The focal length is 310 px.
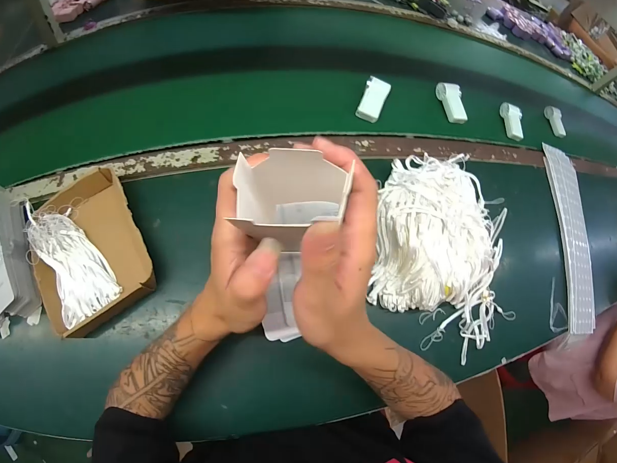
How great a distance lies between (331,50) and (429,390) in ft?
2.636

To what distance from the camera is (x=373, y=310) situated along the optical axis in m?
0.439

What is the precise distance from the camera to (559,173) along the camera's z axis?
22.95 inches

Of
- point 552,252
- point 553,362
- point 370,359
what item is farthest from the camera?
point 553,362

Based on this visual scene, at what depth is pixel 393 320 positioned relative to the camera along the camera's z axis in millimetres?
440

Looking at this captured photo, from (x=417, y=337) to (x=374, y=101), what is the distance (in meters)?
0.411

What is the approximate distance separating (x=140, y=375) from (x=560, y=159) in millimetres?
971

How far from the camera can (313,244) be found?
6.37 inches

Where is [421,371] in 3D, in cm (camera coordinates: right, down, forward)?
(11.7, 14.7, 29.0)

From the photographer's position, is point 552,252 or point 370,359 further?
point 552,252

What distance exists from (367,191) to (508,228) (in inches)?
19.03

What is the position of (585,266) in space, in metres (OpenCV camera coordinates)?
(0.662, 0.071, 0.528)

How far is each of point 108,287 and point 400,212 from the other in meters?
0.423

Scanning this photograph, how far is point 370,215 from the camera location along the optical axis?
7.66 inches

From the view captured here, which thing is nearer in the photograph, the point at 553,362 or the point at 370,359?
the point at 370,359

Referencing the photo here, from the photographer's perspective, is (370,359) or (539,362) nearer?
(370,359)

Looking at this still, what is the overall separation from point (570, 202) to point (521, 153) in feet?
0.608

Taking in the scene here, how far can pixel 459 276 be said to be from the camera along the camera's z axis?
416 millimetres

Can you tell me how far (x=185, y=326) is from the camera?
25.6 centimetres

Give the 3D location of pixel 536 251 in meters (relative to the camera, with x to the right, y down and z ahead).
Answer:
(0.473, 0.035, 0.526)

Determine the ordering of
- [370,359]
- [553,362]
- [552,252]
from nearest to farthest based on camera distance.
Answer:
[370,359] < [552,252] < [553,362]

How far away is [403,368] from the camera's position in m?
0.267

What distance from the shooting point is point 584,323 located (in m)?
0.483
